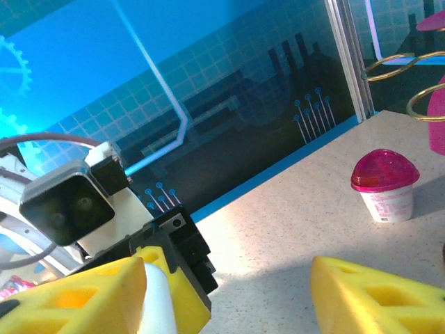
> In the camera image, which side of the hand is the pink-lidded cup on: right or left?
right
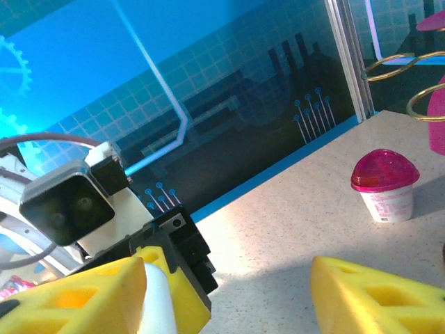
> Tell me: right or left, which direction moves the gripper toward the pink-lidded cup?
right
